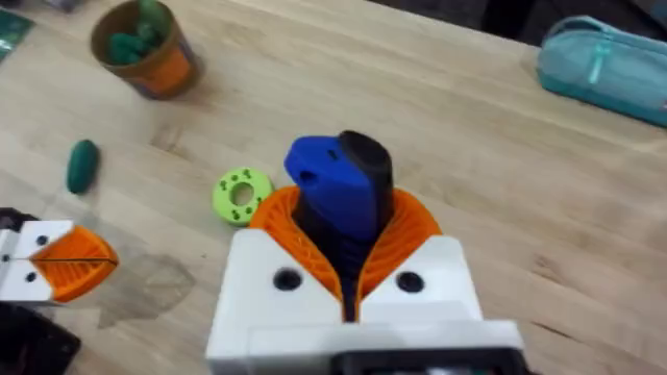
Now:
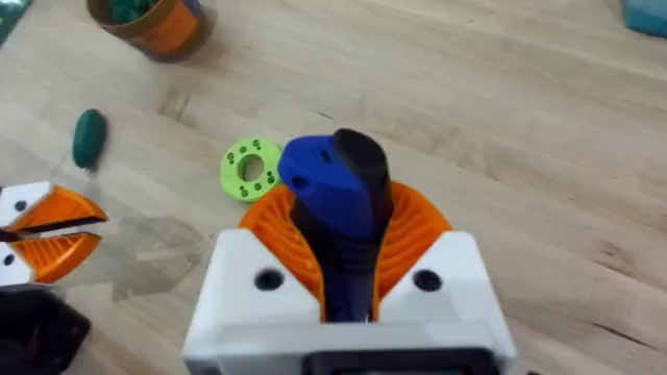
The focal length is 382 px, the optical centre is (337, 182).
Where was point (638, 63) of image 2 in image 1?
[553, 118]
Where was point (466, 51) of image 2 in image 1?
[424, 103]
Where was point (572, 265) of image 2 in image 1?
[514, 274]
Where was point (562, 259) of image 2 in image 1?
[506, 270]
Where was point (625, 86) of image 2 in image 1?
[545, 135]
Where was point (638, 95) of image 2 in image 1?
[554, 142]
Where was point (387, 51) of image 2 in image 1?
[360, 100]
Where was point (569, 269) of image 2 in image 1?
[512, 277]
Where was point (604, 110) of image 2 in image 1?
[531, 152]
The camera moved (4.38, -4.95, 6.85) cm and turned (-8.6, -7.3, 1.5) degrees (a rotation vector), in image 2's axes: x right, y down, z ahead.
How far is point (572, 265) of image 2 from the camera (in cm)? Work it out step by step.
In image 1: (514, 274)
Lens distortion: small
Corrected for the turn = (514, 274) rotated by (8.6, 7.3, -1.5) degrees = (574, 214)
Parallax in y = 214 - 265 = -51 px
Pixels from centre = 214 - 182 = 32 px
Depth = (focal length * move down - pixels from centre * move ahead) / parallax = (382 * (-4.95) - 32 * 6.85) / (-51) = (-1890.9 - 219.2) / (-51) = -2110.1 / (-51) = 41.4 cm
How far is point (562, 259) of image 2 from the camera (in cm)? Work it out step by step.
In image 1: (506, 270)
Lens distortion: small
Corrected for the turn = (506, 270) rotated by (8.6, 7.3, -1.5) degrees = (565, 210)
Parallax in y = 210 - 259 = -49 px
Pixels from centre = 210 - 182 = 28 px
Depth = (focal length * move down - pixels from centre * move ahead) / parallax = (382 * (-4.95) - 28 * 6.85) / (-49) = (-1890.9 - 191.8) / (-49) = -2082.7 / (-49) = 42.5 cm
